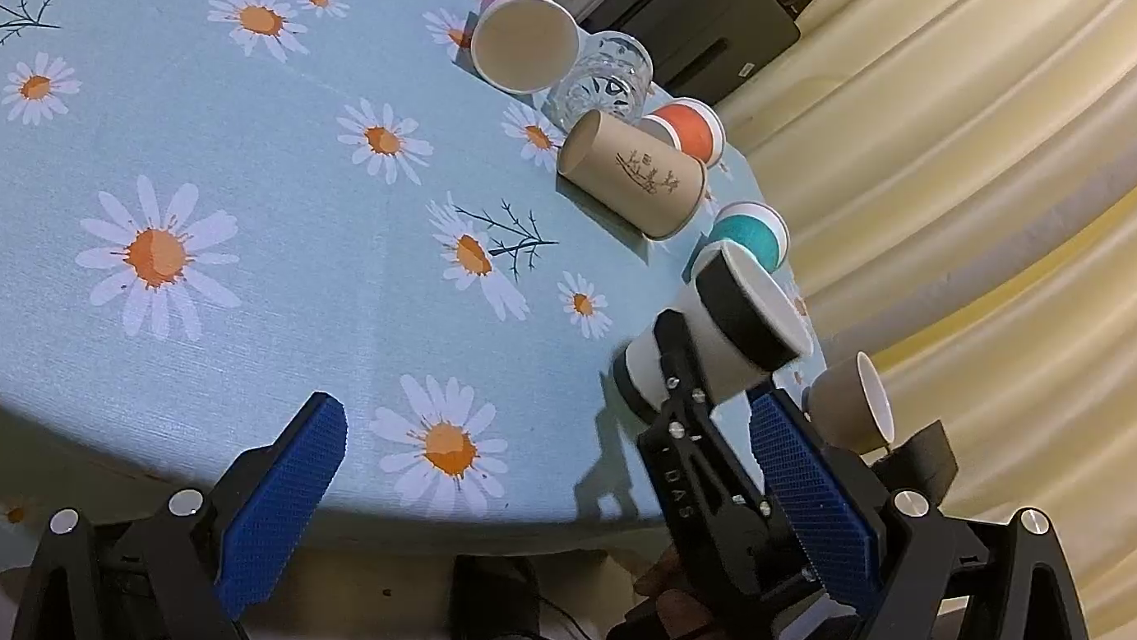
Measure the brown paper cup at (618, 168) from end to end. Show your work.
True size: about 10.1 cm
Opposite edges: (566, 141), (696, 210)
Size in the image = sqrt((696 - 566)^2 + (210 - 141)^2) = 147 px
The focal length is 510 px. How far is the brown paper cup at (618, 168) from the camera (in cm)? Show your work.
Distance from the camera = focal length * true size / size in the image = 510 * 10.1 / 147 = 35.0 cm
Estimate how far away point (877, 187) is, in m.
0.97
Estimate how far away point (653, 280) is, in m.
0.36
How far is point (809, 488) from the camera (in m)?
0.08
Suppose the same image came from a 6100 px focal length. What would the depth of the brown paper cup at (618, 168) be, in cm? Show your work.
Distance from the camera = focal length * true size / size in the image = 6100 * 10.1 / 147 = 419.1 cm
